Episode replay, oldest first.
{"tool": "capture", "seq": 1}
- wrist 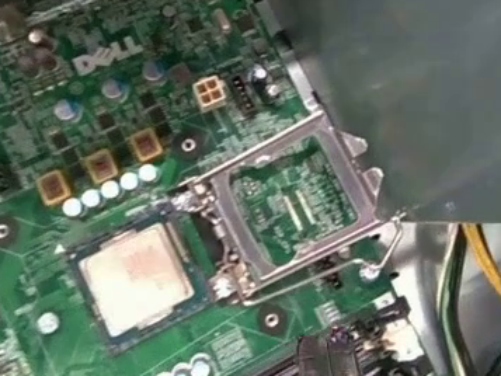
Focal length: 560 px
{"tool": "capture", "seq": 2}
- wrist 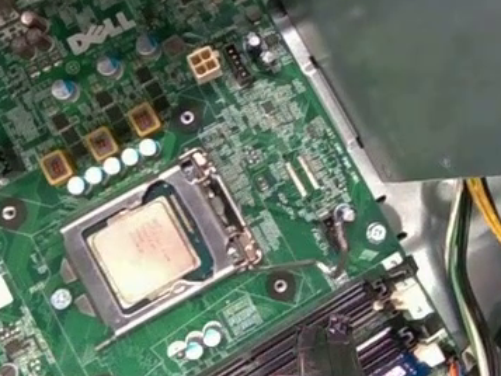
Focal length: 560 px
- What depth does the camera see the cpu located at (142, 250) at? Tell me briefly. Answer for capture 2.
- 20.7 centimeters.
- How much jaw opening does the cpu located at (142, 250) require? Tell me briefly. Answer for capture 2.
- 3.3 centimeters, roughly.
